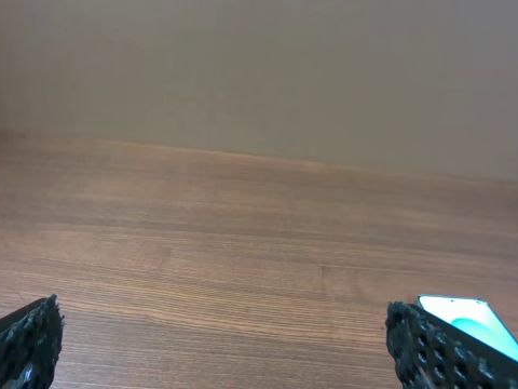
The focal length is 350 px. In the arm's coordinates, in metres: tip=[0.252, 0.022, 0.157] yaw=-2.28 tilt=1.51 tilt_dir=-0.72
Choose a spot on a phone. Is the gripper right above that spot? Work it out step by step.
Phone: at (466, 312)
Where the gripper would land: below the picture
Offset right in the picture ≈ 0.237 m
Offset up in the picture ≈ 0.165 m
Picture right, in the arm's axes = (cos(yaw), sin(yaw)) = (cos(-2.28), sin(-2.28)) = (-0.651, -0.759)
Picture up, in the arm's axes = (-sin(yaw), cos(yaw)) = (0.759, -0.651)
Move = offset right × picture right + offset up × picture up = 0.237 × (-0.651, -0.759) + 0.165 × (0.759, -0.651) = (-0.029, -0.287) m
New position = tip + move = (0.252, 0.022) + (-0.029, -0.287) = (0.223, -0.265) m
Length of the move = √((-0.029)² + (-0.287)²) = 0.288 m
Lined up (within 0.02 m)? 0.288 ≥ 0.02, so no
